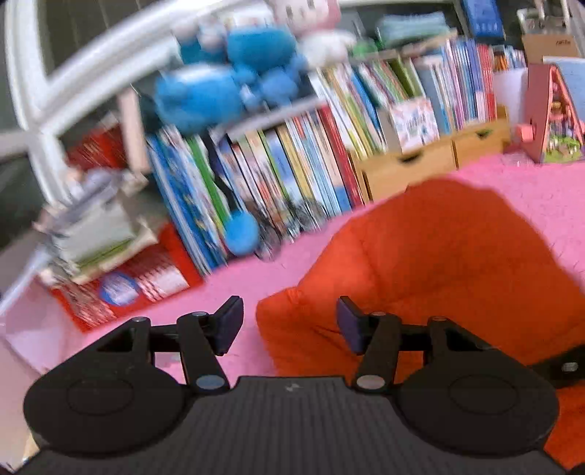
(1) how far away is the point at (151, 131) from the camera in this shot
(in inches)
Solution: 16.6 inches
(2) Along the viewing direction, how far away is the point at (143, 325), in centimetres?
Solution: 8.5 centimetres
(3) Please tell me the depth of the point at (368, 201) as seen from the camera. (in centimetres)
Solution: 53.5 centimetres
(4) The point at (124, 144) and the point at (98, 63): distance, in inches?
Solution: 13.0 inches
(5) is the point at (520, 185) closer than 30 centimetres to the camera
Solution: no
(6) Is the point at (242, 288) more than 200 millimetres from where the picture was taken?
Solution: yes
